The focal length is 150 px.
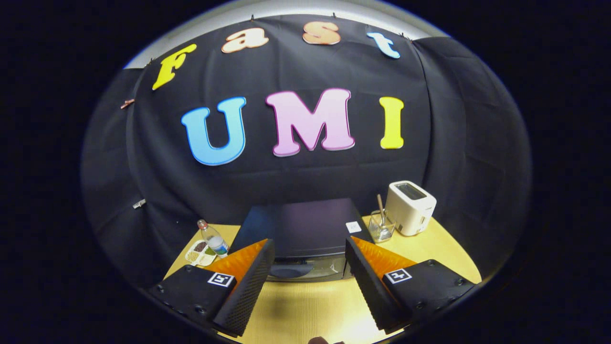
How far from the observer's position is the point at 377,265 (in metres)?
0.080

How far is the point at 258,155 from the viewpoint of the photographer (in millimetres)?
625

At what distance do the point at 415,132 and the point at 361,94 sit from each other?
0.376 m

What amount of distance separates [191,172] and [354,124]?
0.832 m

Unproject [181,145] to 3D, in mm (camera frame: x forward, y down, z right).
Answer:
(553, -162, -649)

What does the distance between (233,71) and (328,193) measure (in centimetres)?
79.8

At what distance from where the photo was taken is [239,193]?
2.206ft

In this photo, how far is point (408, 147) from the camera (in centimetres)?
67.7

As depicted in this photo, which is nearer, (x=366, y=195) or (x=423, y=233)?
(x=423, y=233)

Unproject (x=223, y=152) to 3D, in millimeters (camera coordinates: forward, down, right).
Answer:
(601, -109, -386)

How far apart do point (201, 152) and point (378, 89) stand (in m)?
0.899

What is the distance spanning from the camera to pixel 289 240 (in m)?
0.331

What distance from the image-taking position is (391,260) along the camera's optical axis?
8.3 centimetres

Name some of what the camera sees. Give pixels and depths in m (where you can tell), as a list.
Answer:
- clear plastic bottle (213,238)
- wooden table (305,310)
- dark toaster oven (305,229)
- white slot toaster (410,207): 0.429 m

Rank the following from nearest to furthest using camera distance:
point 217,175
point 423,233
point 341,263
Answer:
1. point 341,263
2. point 423,233
3. point 217,175

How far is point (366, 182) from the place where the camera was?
716 mm

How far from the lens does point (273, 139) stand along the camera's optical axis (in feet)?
1.990

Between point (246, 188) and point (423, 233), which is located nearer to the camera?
point (423, 233)
